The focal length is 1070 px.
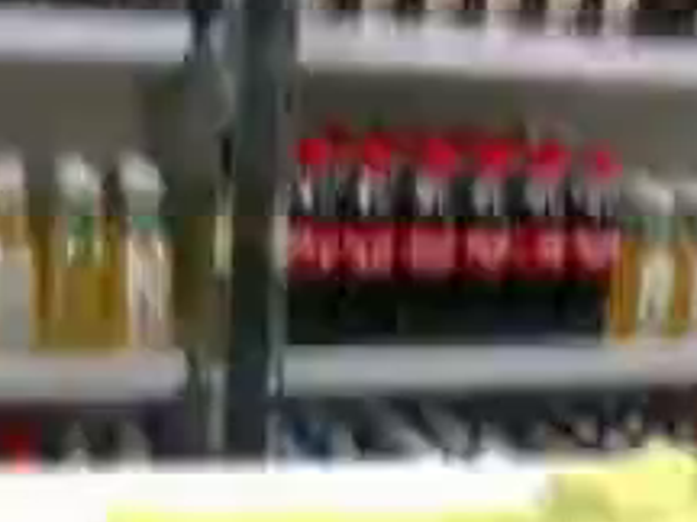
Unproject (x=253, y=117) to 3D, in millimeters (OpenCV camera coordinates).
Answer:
(-96, -138, 1055)

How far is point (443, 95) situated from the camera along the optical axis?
1225mm

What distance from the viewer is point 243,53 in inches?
41.20

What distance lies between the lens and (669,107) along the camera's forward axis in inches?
53.14

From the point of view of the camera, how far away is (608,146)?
4.345ft

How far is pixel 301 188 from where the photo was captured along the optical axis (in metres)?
1.04

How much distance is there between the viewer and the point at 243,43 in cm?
104.6

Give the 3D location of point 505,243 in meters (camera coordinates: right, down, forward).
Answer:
(0.155, -0.016, 1.108)

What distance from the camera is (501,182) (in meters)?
1.12

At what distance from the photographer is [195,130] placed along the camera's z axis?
1.09m

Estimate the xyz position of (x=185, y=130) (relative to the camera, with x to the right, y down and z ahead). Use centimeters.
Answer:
(-17.0, -13.3, 110.2)

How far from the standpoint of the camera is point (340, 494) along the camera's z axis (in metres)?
0.55
